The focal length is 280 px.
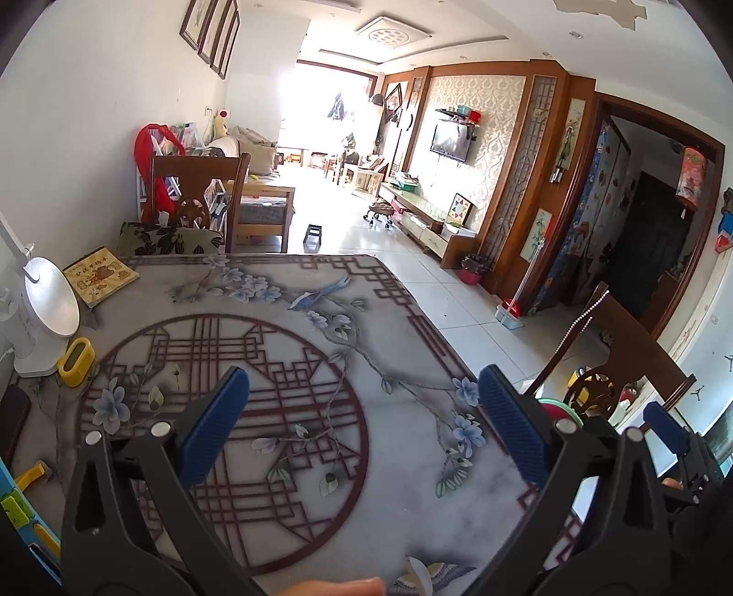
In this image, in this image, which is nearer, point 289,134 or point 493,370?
point 493,370

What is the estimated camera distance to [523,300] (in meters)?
2.20

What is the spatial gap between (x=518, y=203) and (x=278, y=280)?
2.42 meters

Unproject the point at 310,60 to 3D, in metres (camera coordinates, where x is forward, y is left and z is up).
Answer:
(3.917, 1.008, 4.224)

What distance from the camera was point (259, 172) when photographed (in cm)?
305.1

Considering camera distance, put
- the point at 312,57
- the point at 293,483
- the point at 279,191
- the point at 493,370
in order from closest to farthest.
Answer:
the point at 493,370 → the point at 293,483 → the point at 279,191 → the point at 312,57

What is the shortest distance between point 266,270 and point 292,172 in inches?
180.38

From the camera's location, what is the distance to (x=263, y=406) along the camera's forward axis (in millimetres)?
343

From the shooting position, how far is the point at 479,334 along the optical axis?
1.95m

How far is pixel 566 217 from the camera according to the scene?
1862 millimetres

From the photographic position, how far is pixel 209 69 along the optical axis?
1472 millimetres

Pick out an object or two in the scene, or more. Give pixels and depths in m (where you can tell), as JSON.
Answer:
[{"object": "table", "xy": [399, 486], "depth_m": 0.285}, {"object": "booklet", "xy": [101, 275]}]

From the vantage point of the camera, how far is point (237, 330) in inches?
17.70

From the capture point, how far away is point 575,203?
1813mm

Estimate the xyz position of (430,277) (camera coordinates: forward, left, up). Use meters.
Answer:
(2.554, -0.610, 0.097)

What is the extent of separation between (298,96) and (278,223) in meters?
3.68

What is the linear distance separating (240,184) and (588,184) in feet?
8.37

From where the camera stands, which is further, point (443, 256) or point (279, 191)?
point (443, 256)
